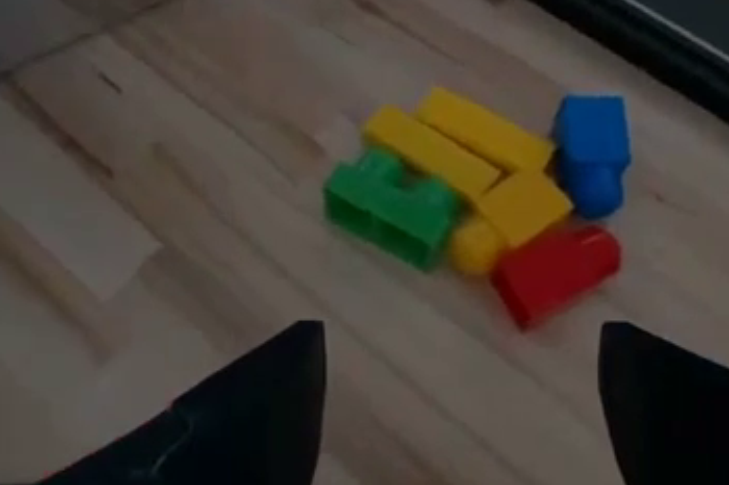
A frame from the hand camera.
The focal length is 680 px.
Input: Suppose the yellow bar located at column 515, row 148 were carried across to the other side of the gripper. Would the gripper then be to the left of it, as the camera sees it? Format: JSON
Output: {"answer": "no"}
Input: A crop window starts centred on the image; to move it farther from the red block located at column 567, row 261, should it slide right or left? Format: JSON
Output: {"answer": "left"}
